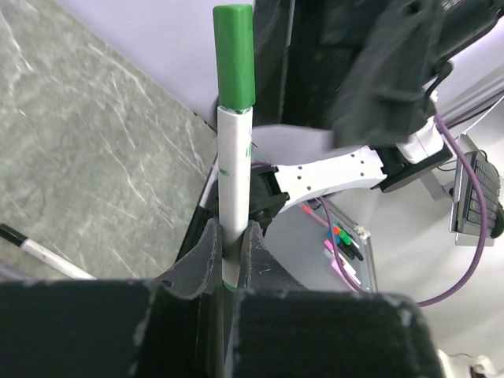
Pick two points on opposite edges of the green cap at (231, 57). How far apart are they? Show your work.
Physical size ~ 1.1 cm
Edges: (216, 59), (253, 56)
Size in pixels = sqrt((253 - 216)**2 + (59 - 56)**2) = 37 px
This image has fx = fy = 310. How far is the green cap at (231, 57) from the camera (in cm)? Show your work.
Distance = focal length * physical size / size in pixels = 310 * 1.1 / 37 = 9.2 cm
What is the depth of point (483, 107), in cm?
58.6
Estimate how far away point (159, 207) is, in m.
0.485
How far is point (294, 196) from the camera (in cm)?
45.1
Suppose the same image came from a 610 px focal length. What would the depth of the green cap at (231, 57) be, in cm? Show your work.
Distance = focal length * physical size / size in pixels = 610 * 1.1 / 37 = 18.1 cm
